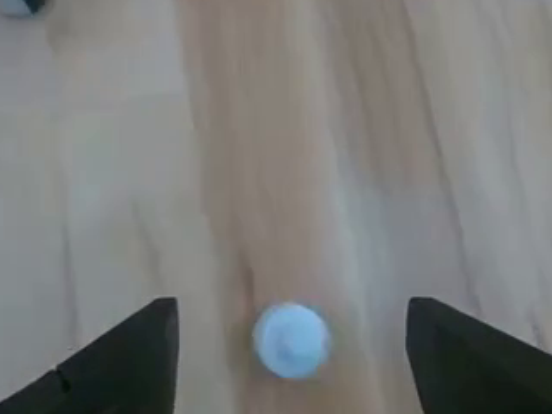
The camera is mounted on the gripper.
Q: If I'm looking through this camera, how far away is the white-capped bottle at (x=288, y=338)?
A: About 13.4 centimetres
Q: width of the white-capped bottle at (x=288, y=338)?
A: About 1.9 centimetres
